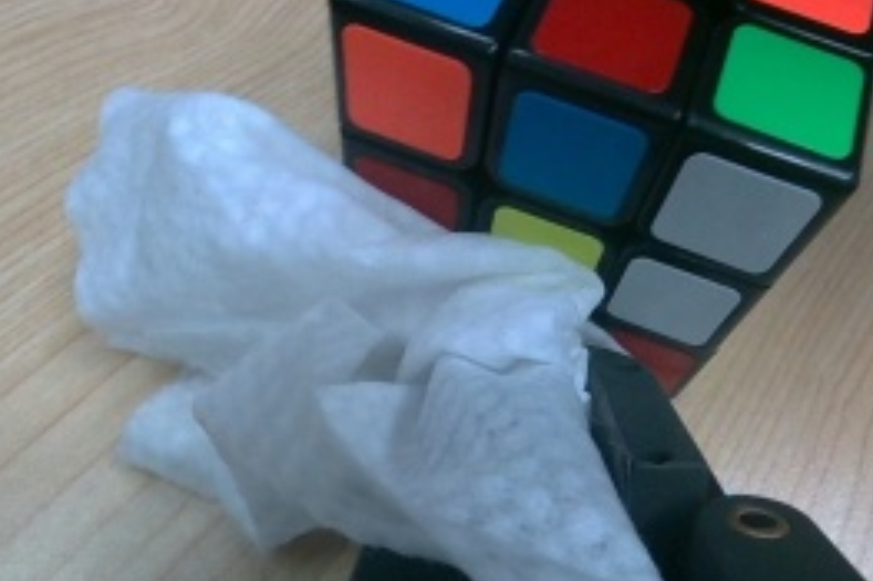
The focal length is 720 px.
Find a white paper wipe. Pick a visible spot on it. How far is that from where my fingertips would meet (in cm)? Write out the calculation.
Where the fingertips would meet: at (550, 427), depth ~ 11.2 cm
White paper wipe: at (373, 413), depth ~ 7.3 cm
Forward = object depth - fingertip depth = 7.3 - 11.2 = -3.9 cm
Right of the fingertips ~ -2.2 cm
Down from the fingertips ~ -0.4 cm
Distance = sqrt(forward**2 + right**2 + down**2) = sqrt((-3.9)**2 + (-2.2)**2 + (-0.4)**2) = 4.5 cm
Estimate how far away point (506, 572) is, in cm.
6.2
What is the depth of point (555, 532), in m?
0.061
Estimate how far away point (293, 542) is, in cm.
10.0
